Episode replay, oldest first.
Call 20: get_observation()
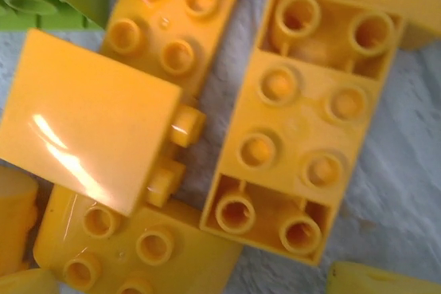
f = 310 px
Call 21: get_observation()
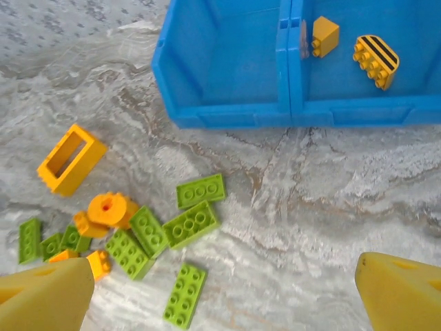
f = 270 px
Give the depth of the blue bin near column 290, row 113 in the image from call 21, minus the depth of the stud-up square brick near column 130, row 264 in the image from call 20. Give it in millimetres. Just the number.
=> 205
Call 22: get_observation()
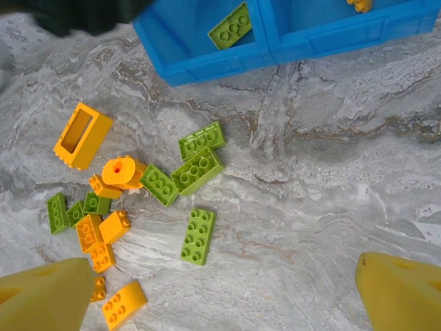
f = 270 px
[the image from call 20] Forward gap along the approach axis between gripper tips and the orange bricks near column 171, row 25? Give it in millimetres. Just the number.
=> 24
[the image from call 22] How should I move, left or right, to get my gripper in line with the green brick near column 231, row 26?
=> right
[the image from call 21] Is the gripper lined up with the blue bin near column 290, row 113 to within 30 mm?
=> No
